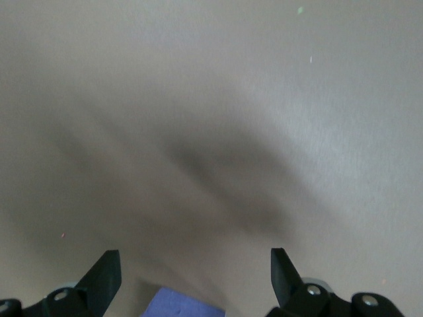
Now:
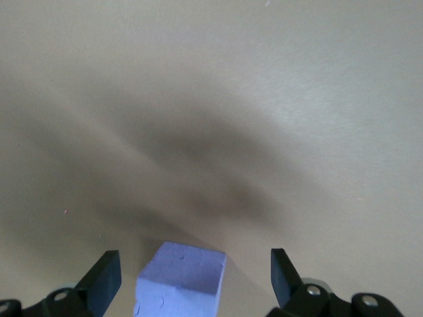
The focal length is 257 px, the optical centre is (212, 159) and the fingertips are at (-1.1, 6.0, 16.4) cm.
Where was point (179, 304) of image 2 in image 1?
out of view
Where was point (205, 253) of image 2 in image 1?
[203, 309]
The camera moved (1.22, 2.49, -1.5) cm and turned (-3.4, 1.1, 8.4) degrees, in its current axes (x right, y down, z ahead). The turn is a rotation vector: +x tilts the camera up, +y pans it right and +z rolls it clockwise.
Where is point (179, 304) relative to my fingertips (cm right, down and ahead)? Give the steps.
In image 1: out of view, so can't triangulate
Estimated depth ≈ 18.1 cm
Right of the camera = (x - centre x) × depth / focal length = (179 - 212) × 18.1 / 257 = -2.3 cm
Down from the camera = (y - centre y) × depth / focal length = (304 - 159) × 18.1 / 257 = 10.2 cm
From the fingertips = (right, down, depth) - fingertips = (-2.3, 10.2, 18.1) - (-1.1, 6.0, 16.4) = (-1.2, 4.2, 1.7) cm
If I closed now, would that point be between the fingertips? no
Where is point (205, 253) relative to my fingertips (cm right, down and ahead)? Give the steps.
In image 1: (203, 309)
Lens distortion: small
Corrected for the turn = (203, 309) rotated by (3.4, -1.1, -8.4) degrees = (219, 289)
Shift in y = 289 - 253 = 36 px
Pixels from centre = 289 - 159 = 130 px
Depth = (focal length × move down - pixels from centre × move ahead) / shift = (257 × 2.49 - 130 × (-1.5)) / 36 = (639.93 - (-195)) / 36 = 834.93 / 36 = 23.2 cm
Right of the camera = (x - centre x) × depth / focal length = (205 - 212) × 23.2 / 257 = -0.6 cm
Down from the camera = (y - centre y) × depth / focal length = (253 - 159) × 23.2 / 257 = 8.5 cm
From the fingertips = (right, down, depth) - fingertips = (-0.6, 8.5, 23.2) - (-1.1, 6.0, 16.4) = (0.5, 2.5, 6.8) cm
If I closed now, would that point be between the fingertips? no
